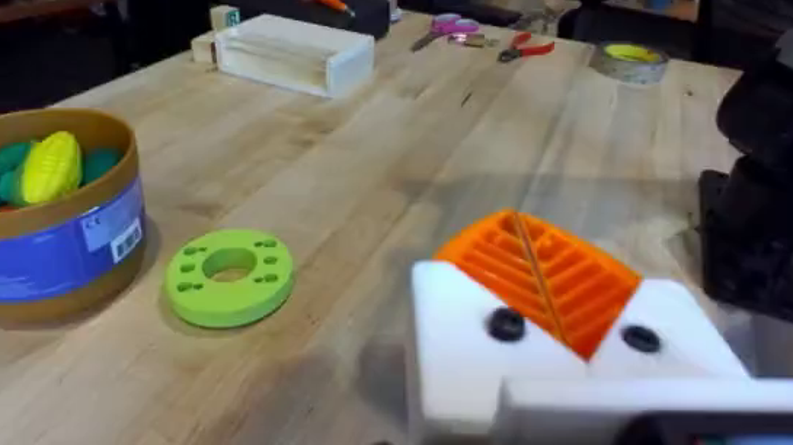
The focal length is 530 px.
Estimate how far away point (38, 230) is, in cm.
30.6
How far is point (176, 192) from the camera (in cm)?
48.6
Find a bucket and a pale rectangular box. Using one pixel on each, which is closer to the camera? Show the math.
Bucket: at (35, 213), depth ≈ 30.1 cm
Pale rectangular box: at (290, 55), depth ≈ 68.1 cm
Comparison: 30.1 < 68.1
Closer: bucket
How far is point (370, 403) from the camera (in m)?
0.316
